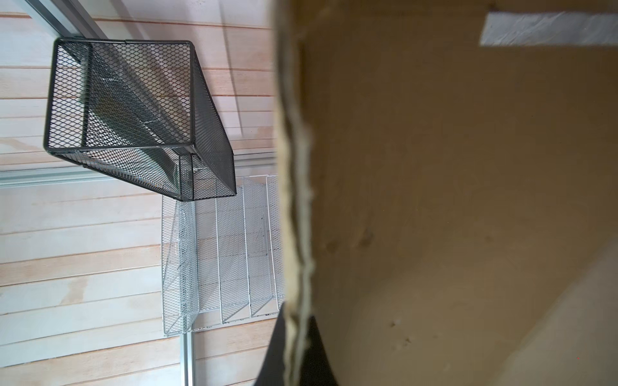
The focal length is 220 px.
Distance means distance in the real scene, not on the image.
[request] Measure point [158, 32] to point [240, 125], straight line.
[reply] 0.245m
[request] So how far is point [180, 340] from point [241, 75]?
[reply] 0.639m
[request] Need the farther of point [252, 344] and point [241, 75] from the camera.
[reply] point [252, 344]
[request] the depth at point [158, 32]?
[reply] 0.274m
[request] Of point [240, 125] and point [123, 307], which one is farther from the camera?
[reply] point [123, 307]
